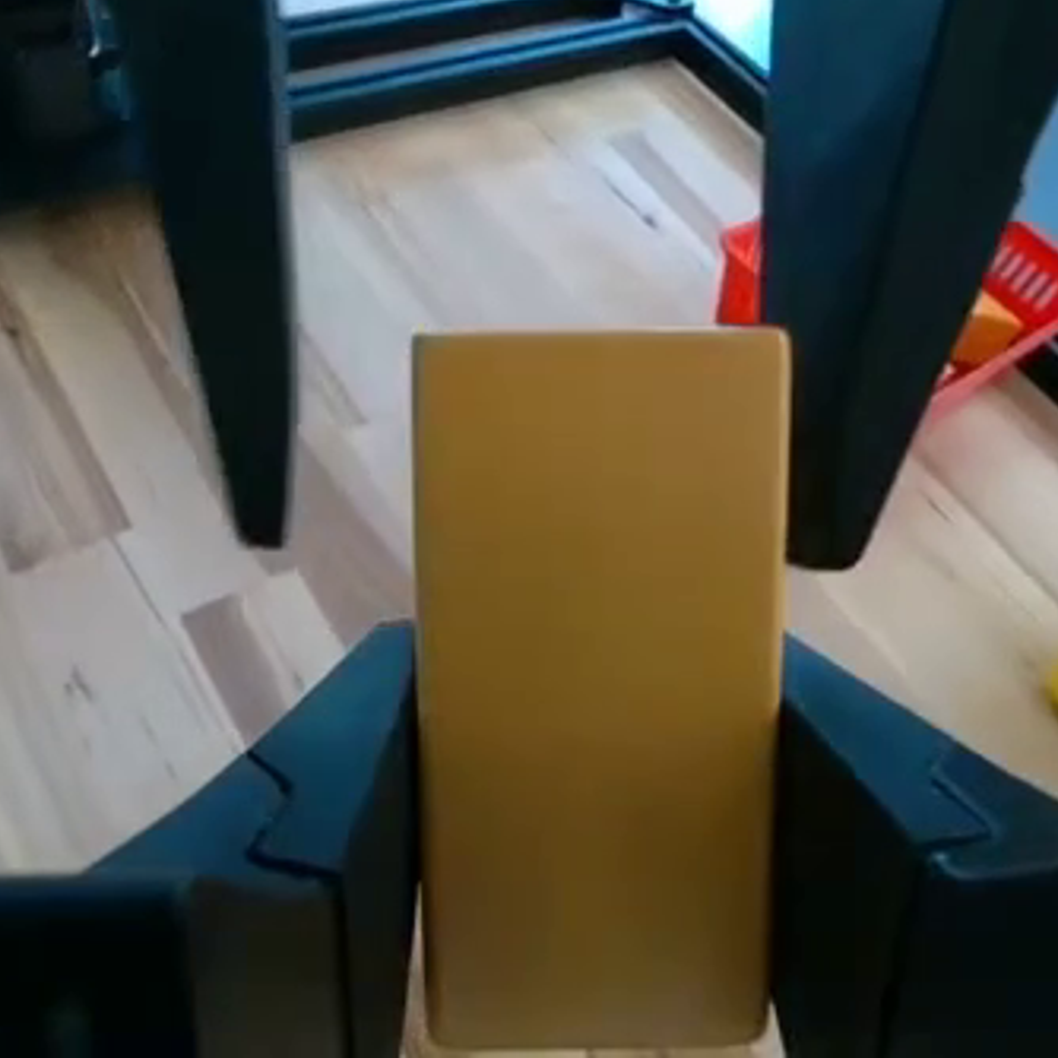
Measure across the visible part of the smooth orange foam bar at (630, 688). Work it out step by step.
Physical span: about 2.9 cm
Endpoints: (416, 688), (777, 688)
Apparent span = 777 - 416 = 361 px
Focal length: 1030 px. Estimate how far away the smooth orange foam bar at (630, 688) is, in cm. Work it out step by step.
Distance = focal length * physical span / apparent span = 1030 * 2.9 / 361 = 8.3 cm
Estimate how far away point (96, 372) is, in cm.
41.5
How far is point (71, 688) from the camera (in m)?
0.33
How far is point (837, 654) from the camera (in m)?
0.39
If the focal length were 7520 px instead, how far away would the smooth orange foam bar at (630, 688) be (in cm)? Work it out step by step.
Distance = focal length * physical span / apparent span = 7520 * 2.9 / 361 = 60.4 cm
